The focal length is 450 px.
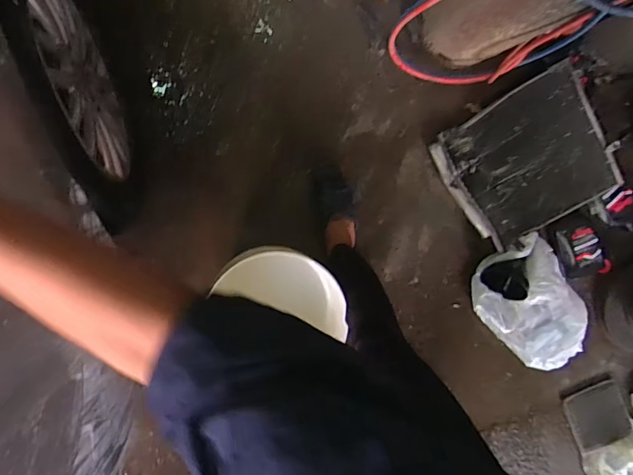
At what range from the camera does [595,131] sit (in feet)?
3.873

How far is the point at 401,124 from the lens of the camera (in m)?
1.239

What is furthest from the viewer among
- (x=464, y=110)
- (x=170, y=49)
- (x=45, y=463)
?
(x=464, y=110)

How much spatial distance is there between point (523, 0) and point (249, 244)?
790 mm

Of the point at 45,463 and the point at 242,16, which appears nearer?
the point at 45,463

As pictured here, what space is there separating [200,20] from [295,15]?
0.793ft

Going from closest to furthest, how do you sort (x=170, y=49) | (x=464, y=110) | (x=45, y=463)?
(x=45, y=463)
(x=170, y=49)
(x=464, y=110)

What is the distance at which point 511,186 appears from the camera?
126.9 centimetres

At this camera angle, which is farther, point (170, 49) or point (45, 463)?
point (170, 49)

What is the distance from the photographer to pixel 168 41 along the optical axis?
3.545 feet

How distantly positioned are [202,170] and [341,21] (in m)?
0.531

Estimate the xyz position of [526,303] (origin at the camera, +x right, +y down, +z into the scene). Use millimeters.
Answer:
(583, 183, 1309)

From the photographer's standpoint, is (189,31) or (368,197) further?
(368,197)

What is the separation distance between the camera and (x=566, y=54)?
1135 mm

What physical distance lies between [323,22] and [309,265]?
0.626 metres

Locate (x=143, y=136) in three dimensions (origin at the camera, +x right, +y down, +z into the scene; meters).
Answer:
(-0.445, -0.260, 1.110)

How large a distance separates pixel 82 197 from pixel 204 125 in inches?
25.66

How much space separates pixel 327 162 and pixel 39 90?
2.400 feet

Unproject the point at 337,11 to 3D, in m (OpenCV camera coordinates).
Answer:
(0.054, -0.582, 1.142)

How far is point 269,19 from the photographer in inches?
44.30

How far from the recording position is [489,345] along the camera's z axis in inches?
53.90

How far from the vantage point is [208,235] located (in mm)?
1165

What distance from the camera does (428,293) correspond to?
1.313 metres
